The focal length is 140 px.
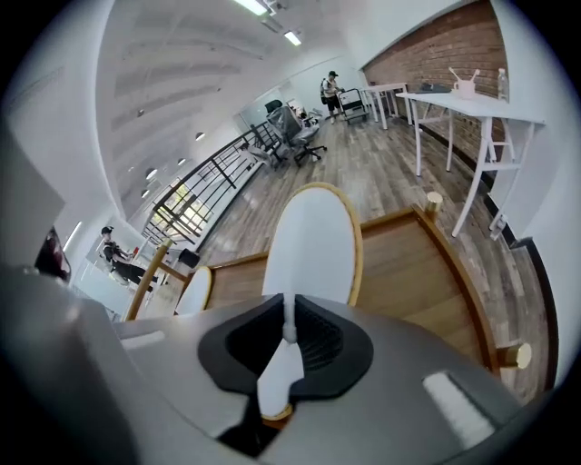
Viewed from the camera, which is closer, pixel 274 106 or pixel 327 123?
pixel 274 106

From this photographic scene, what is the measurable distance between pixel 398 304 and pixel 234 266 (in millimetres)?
339

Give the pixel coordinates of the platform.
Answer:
(417, 264)

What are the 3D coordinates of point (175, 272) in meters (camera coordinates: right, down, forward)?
(-0.381, 0.149, 0.365)

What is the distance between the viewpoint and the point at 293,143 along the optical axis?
2057 millimetres

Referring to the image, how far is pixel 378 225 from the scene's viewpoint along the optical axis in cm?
21.5

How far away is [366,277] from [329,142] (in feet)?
10.225

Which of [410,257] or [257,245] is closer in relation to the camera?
[410,257]

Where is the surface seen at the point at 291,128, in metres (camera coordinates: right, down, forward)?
(0.023, -1.760, 2.142)

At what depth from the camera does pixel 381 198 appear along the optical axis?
1075mm

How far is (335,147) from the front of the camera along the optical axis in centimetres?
224.1

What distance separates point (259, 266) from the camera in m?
0.291

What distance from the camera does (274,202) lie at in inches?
75.05

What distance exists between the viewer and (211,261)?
1719 mm

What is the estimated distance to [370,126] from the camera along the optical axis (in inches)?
89.55

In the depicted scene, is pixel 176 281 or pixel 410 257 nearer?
pixel 410 257

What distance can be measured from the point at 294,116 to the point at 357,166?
1.584 m

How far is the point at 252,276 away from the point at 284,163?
9.736ft
